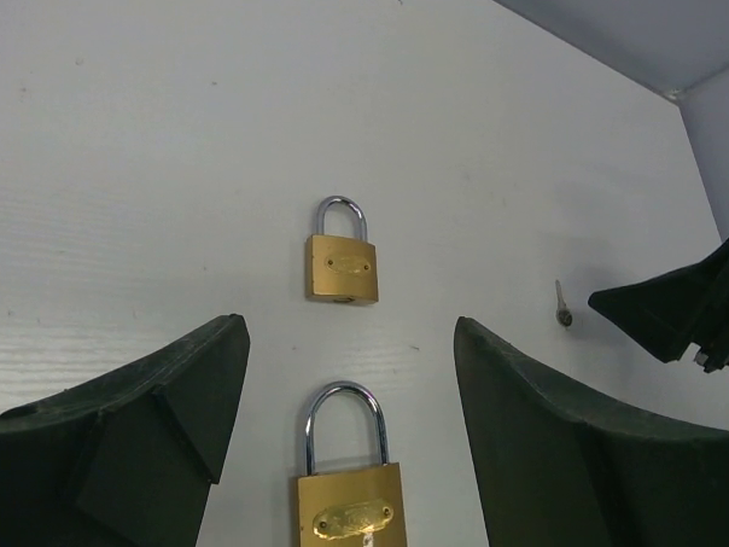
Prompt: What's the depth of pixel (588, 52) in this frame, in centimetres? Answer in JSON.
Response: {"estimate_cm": 66.0}

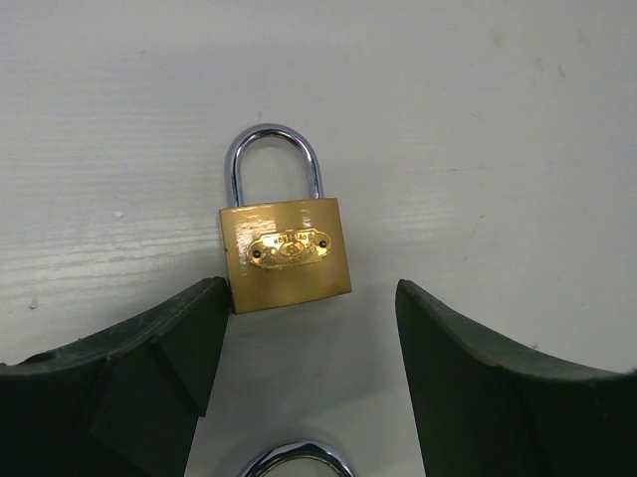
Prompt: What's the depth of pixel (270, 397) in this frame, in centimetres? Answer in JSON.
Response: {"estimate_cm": 15.7}

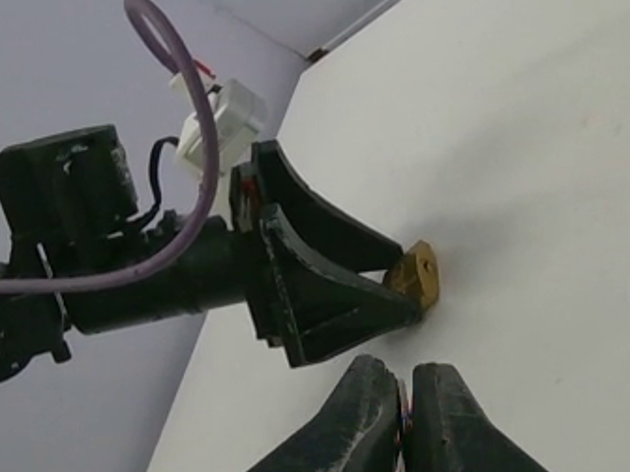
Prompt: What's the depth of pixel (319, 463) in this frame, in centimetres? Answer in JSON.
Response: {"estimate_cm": 8.8}

